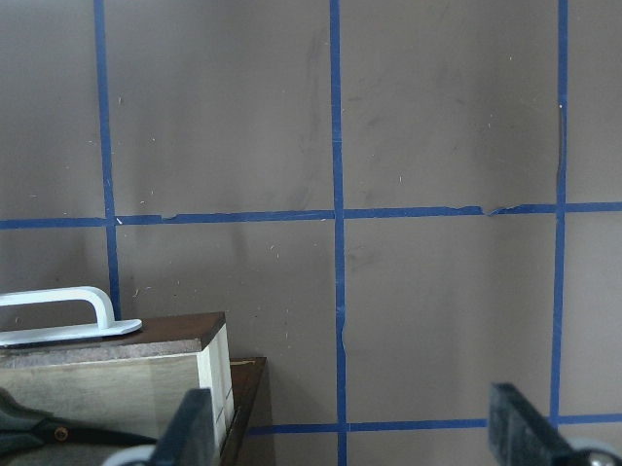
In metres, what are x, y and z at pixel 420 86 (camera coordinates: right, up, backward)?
(0.116, 0.155, -0.476)

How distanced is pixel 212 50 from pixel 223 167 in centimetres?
12.2

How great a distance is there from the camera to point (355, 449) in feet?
1.695

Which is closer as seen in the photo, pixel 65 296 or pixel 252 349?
pixel 65 296

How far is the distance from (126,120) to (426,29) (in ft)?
1.080

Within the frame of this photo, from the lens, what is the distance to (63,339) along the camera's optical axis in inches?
14.32

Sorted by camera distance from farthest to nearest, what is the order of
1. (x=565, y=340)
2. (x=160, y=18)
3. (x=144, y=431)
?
(x=565, y=340), (x=160, y=18), (x=144, y=431)

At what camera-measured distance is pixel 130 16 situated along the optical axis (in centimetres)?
46.8

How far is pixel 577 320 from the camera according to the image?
1.647 feet

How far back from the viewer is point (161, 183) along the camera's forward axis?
0.486 metres

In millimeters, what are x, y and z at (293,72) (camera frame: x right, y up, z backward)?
(-18, 168, -474)

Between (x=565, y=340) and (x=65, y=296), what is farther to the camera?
(x=565, y=340)

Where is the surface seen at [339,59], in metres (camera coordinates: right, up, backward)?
(0.029, 0.181, -0.473)

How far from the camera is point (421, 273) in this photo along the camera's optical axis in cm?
49.7

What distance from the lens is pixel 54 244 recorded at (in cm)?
49.2

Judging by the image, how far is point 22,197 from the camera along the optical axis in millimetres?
487

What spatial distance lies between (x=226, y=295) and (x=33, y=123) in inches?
10.77

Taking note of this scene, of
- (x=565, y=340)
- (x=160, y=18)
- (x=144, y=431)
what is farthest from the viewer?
(x=565, y=340)

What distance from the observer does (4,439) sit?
14.07 inches

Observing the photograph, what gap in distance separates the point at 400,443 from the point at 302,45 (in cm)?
45.3

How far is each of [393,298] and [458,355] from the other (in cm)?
10.0

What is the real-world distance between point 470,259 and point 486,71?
200 millimetres
